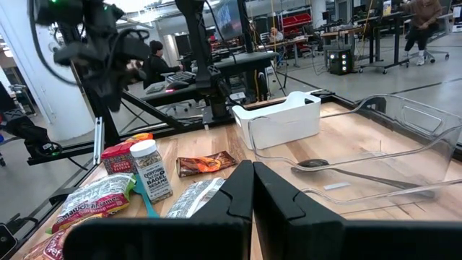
> Does the seasoning bottle located at (x=143, y=150) lie within pixel columns 0 to width / 2? Format: JSON
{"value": "yes"}
> Is the strip of image to the left of the seasoning bottle located at (x=143, y=150) narrower than the strip to its right? Format: JSON
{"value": "yes"}
